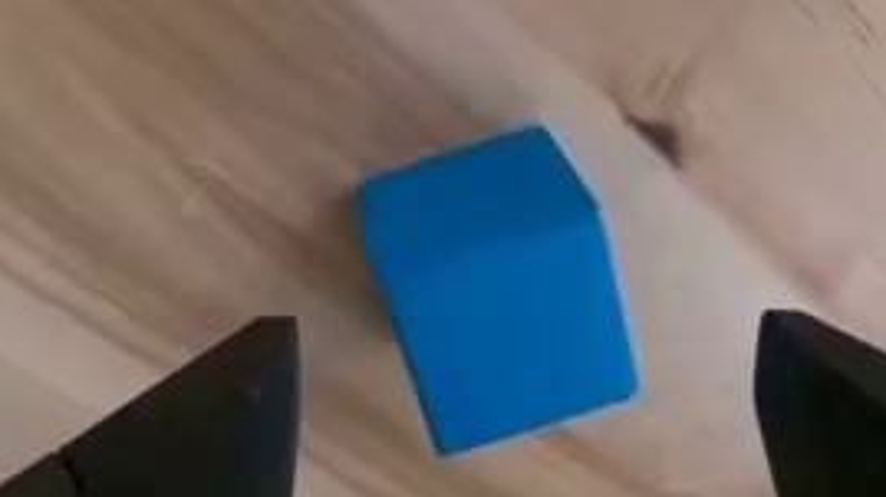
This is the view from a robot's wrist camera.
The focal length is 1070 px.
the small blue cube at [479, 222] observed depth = 5.5 inches
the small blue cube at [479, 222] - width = 1.1 inches
